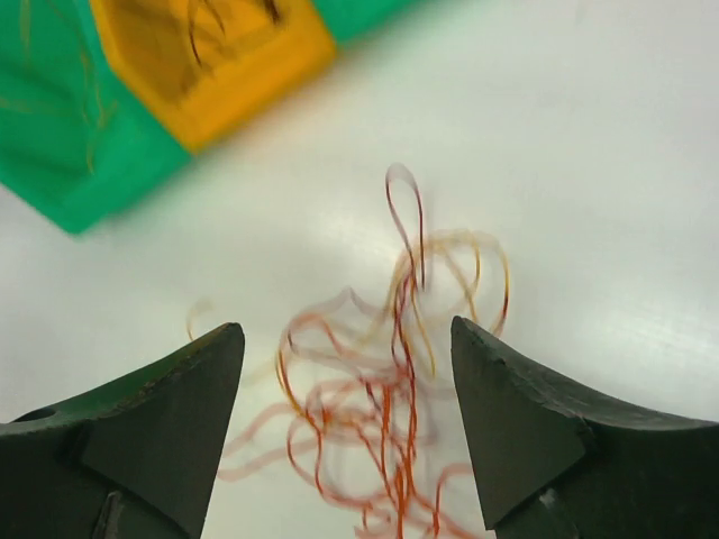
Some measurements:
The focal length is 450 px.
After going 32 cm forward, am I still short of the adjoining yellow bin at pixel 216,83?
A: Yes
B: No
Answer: B
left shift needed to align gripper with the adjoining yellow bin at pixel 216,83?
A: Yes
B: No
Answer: A
